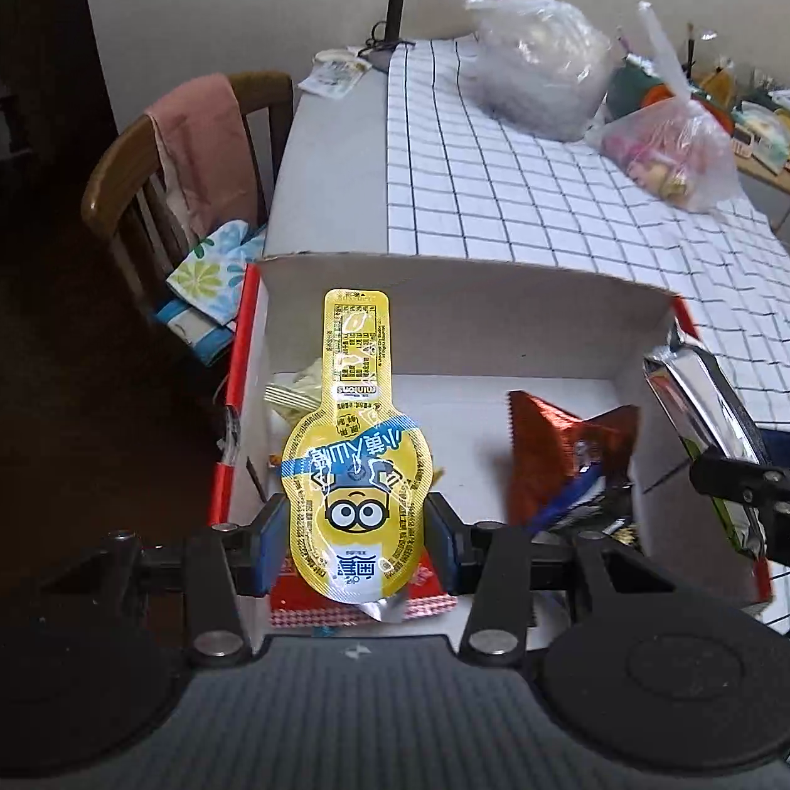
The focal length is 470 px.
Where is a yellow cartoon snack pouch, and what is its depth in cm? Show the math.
Location: (356, 462)
Edges: (289, 438), (430, 456)
Apparent size = √((430 − 289)² + (456 − 438)²) = 142 px
Physical size ≈ 4.7 cm
Depth = focal length × physical size / apparent size = 470 × 4.7 / 142 = 15.6 cm
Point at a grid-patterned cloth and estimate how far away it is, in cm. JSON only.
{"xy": [474, 187], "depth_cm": 47.8}
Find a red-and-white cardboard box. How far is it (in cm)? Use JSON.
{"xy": [478, 329], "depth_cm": 29.9}
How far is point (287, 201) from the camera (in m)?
0.448
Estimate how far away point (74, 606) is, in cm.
6.1
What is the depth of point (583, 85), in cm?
48.5
